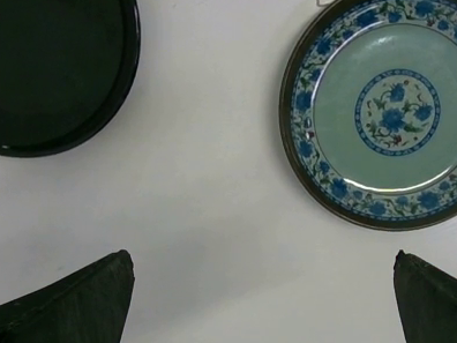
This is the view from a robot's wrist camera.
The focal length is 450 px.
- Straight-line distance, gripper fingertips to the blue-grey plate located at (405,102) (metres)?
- Approx. 0.177 m.
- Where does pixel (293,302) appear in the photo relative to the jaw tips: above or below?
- Below.
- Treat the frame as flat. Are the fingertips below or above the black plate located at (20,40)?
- Below.
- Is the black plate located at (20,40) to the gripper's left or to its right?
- Left.
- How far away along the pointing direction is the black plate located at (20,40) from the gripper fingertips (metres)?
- Approx. 0.161 m.
